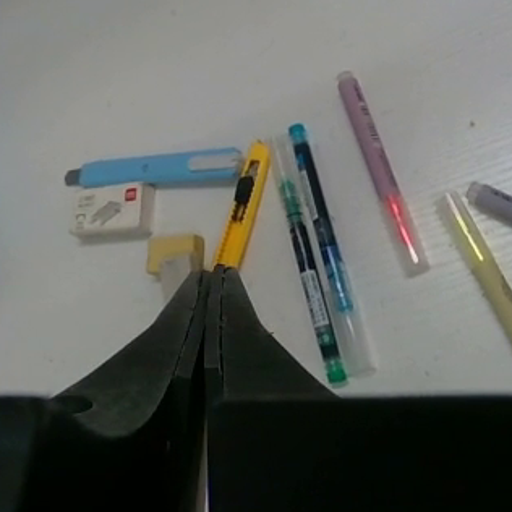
Which way does the white eraser located at x=107, y=211 slide in the picture if it's pulled away from the beige eraser located at x=190, y=243, left or right?
left

If a scanner moves across this frame left to right, which of the white eraser located at x=107, y=211 or the beige eraser located at x=190, y=243 gets scanned earlier?
the white eraser

